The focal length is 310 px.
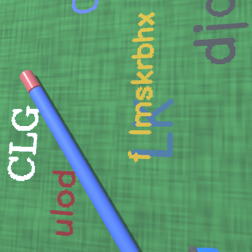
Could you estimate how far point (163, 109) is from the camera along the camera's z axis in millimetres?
185

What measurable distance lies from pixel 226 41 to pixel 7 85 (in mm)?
143

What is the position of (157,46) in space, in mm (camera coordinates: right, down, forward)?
(19, -48, 192)

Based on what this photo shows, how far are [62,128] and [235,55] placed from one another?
0.108 meters

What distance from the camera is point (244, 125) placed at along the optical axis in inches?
6.90

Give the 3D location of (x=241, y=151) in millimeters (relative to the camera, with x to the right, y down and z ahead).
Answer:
(62, 14, 173)

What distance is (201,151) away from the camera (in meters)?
0.178

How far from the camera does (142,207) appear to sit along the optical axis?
0.589 feet

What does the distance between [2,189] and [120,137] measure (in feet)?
0.283

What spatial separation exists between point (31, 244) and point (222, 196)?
4.67 inches

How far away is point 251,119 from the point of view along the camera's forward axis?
17.5 centimetres

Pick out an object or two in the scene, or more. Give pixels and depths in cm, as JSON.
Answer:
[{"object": "pen", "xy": [83, 173], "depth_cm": 18.0}]

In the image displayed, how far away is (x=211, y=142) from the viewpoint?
177 millimetres

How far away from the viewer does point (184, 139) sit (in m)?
0.180

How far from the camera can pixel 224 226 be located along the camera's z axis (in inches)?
6.68
